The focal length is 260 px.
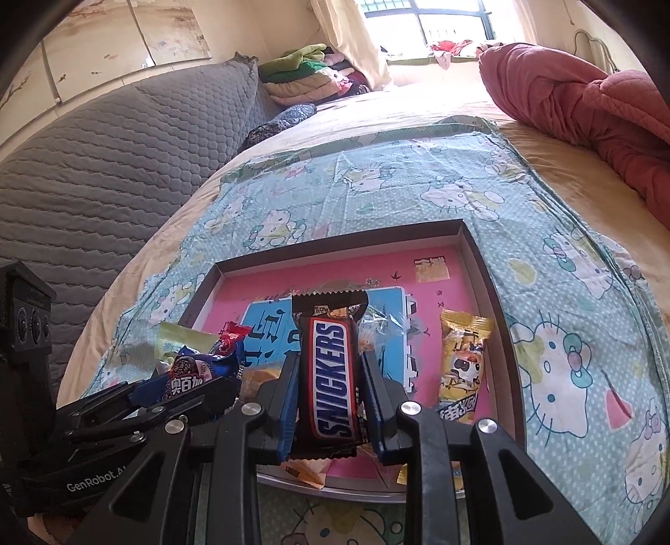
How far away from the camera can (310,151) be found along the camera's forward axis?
552mm

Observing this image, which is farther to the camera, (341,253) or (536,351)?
(341,253)

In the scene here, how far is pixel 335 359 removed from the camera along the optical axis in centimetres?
11.1

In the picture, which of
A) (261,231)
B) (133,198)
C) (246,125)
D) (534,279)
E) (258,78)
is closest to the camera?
(534,279)

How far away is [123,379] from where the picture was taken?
0.839ft

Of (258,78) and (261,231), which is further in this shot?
(258,78)

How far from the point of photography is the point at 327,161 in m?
0.504

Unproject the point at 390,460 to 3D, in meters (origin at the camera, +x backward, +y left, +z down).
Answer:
(-0.066, -0.018, 0.051)

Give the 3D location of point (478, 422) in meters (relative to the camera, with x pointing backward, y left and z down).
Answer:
(-0.067, -0.048, 0.042)

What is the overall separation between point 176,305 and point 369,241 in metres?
0.280

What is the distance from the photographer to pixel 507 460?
51 mm

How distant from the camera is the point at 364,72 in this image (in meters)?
1.562

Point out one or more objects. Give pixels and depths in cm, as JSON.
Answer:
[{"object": "yellow packet", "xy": [463, 364], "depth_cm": 13.3}]

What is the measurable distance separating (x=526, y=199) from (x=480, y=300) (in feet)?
0.694

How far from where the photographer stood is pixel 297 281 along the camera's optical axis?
277 millimetres

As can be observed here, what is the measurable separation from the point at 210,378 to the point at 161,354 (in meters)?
0.119

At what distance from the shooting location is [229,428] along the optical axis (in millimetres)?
68

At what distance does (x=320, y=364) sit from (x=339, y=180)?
387mm
